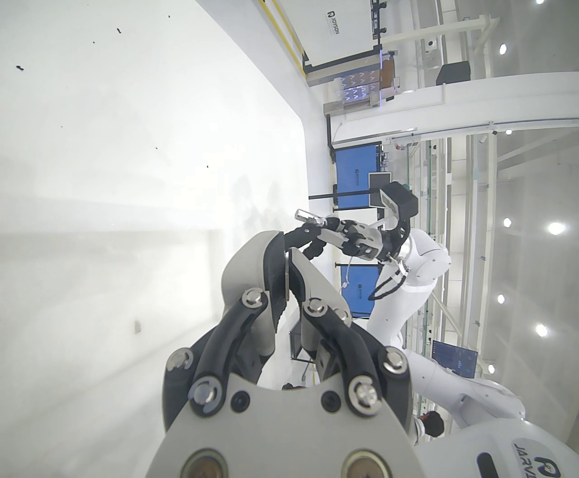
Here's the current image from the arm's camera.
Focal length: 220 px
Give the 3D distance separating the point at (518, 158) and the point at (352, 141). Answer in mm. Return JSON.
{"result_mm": 3182}
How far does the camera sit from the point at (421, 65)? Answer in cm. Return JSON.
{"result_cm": 402.7}
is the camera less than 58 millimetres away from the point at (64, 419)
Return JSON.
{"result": false}
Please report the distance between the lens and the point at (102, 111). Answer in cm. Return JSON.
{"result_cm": 17.7}
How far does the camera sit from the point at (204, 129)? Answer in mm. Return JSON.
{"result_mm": 296}
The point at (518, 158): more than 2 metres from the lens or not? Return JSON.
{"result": true}
